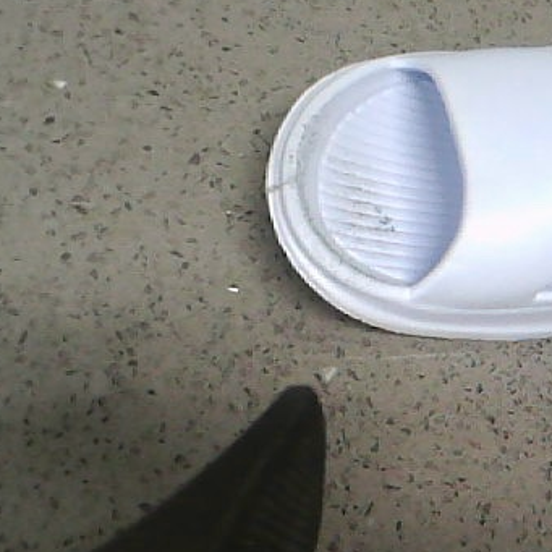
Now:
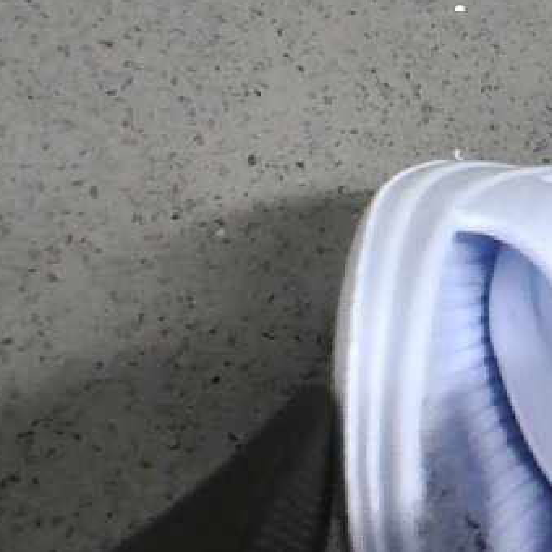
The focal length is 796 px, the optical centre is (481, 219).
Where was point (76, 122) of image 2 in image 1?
[399, 8]
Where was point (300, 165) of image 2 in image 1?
hidden
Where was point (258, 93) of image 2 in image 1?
[522, 21]
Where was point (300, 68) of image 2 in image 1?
out of view
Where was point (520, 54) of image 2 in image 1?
out of view
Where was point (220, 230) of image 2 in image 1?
hidden
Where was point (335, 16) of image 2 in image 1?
out of view
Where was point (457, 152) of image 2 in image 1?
out of view
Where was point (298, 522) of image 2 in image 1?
on the gripper
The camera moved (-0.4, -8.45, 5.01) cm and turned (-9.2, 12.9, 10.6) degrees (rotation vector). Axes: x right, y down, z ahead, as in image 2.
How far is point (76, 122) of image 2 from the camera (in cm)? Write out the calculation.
Match in image 1: (399, 8)
Lens distortion: small
Corrected for the turn = (399, 8) rotated by (9.2, -12.9, -10.6) degrees = (144, -114)
Shift in y = -114 - 122 = -236 px
Pixels from centre = -114 - 219 = -333 px
Depth = (focal length * move down - pixels from centre * move ahead) / shift = (796 * (-8.45) - (-333) * 5.01) / (-236) = (-6726.2 - (-1668.33)) / (-236) = -5057.87 / (-236) = 21.4 cm
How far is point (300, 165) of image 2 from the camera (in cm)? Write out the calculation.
Match in image 1: hidden, so can't triangulate
Depth by eye: about 24.2 cm
